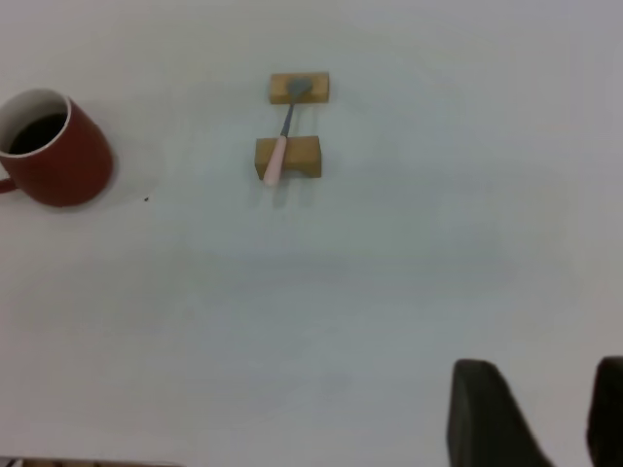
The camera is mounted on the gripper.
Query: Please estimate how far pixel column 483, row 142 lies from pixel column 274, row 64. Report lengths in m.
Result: 0.240
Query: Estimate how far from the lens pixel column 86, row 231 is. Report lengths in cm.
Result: 57.3
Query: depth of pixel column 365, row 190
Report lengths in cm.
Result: 56.8
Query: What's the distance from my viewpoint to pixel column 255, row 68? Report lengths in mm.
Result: 650
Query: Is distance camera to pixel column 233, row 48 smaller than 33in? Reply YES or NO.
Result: YES.
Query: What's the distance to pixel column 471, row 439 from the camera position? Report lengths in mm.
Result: 94
